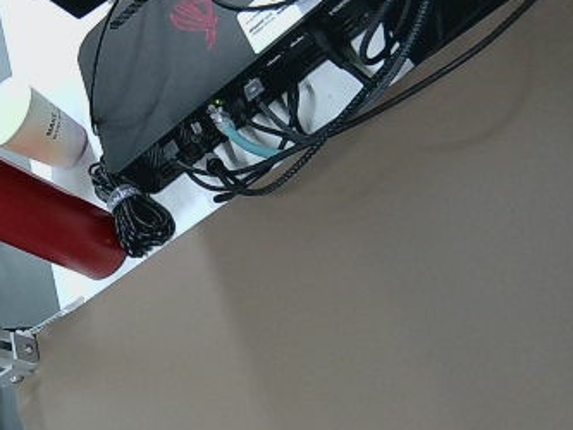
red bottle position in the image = (4, 200)
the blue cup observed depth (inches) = No blue cup in view.
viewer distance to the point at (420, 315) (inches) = 19
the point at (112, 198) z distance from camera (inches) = 29
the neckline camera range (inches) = Not found.
